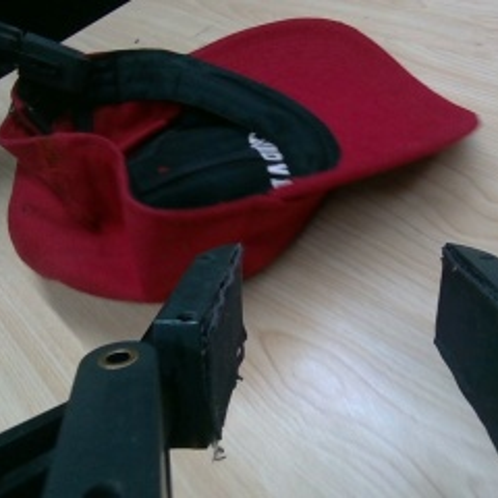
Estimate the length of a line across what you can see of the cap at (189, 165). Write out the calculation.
Actual size: about 25.8 cm
Edges: (12, 198), (473, 114)
Apparent size = sqrt((473 - 12)^2 + (198 - 114)^2) = 469 px
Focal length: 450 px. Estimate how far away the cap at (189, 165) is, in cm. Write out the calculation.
Distance from the camera = focal length * actual size / apparent size = 450 * 25.8 / 469 = 24.8 cm
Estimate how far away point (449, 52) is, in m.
0.303
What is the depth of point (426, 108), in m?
0.258
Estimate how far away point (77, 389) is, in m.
0.061
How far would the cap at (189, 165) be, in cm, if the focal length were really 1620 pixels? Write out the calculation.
Distance from the camera = focal length * actual size / apparent size = 1620 * 25.8 / 469 = 89.1 cm
